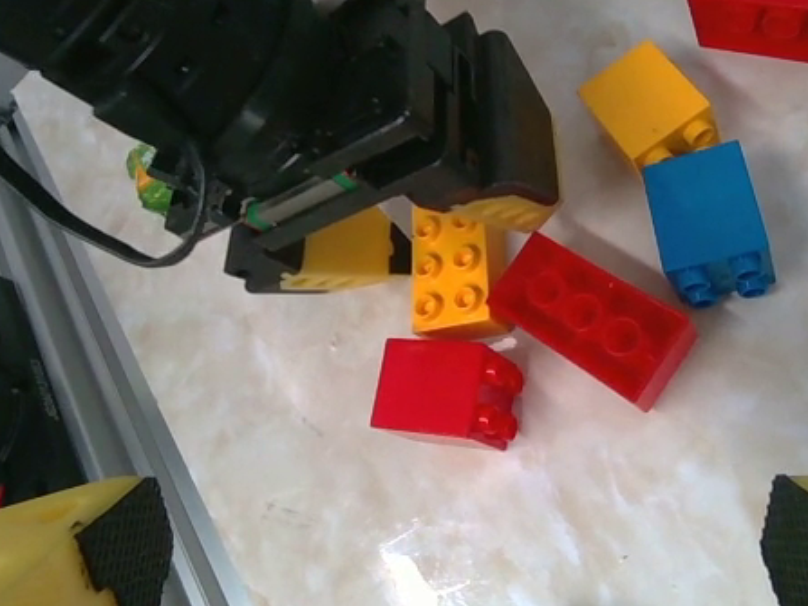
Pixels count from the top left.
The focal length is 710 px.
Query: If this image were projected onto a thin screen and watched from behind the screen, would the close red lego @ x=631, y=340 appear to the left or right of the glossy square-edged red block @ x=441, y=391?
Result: Left
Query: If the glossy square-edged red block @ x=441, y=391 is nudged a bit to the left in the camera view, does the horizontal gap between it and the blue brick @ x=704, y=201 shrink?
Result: No
